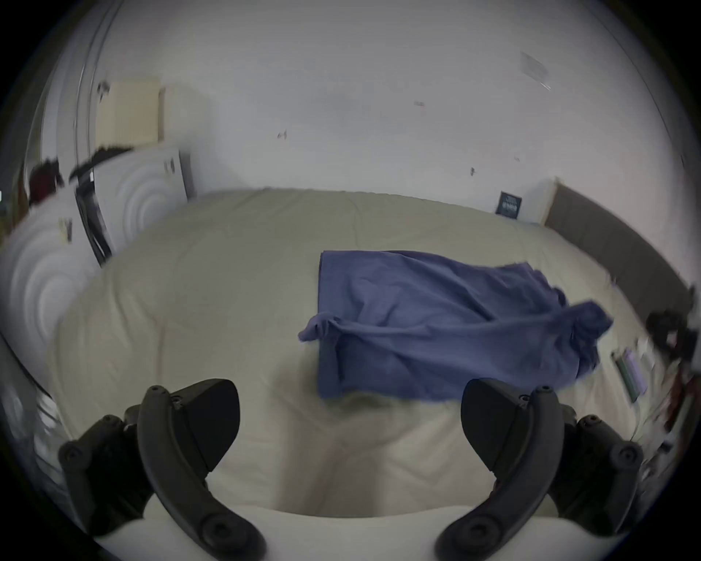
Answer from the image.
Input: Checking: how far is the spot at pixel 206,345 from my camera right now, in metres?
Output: around 0.266 m
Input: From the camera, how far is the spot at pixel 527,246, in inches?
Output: around 21.4 in
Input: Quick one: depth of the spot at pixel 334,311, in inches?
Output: around 12.9 in
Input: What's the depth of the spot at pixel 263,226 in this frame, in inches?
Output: around 25.2 in
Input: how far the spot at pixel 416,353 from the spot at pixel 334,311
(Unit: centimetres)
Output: around 14.8 cm
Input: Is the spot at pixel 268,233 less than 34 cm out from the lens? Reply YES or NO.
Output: NO
